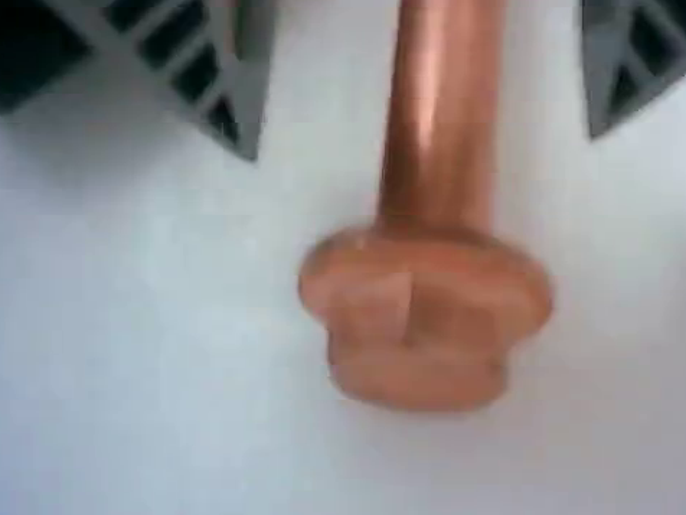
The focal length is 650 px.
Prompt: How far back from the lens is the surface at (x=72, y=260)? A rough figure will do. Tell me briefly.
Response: Depth: 6 inches.

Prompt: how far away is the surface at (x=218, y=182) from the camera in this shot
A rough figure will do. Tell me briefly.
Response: Maybe 6 inches.

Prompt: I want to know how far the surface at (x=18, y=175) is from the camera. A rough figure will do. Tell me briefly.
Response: Depth: 6 inches.

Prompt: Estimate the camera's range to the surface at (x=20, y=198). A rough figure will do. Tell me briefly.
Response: It's 6 inches away.

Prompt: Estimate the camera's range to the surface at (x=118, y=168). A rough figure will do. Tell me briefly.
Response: Somewhere near 6 inches.

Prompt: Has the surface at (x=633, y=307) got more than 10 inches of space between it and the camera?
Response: No.

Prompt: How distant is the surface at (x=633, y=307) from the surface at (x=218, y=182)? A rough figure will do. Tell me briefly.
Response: Best guess: 4 inches.

